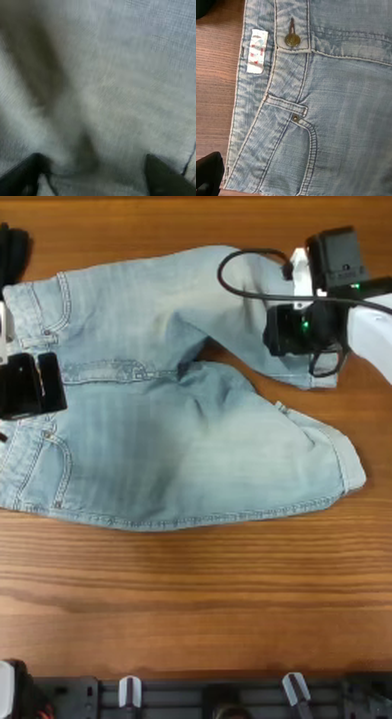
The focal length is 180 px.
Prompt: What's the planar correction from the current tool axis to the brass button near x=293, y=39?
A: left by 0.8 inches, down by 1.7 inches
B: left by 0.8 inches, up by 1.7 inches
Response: B

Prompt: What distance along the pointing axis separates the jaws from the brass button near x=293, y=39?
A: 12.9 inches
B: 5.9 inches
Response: B

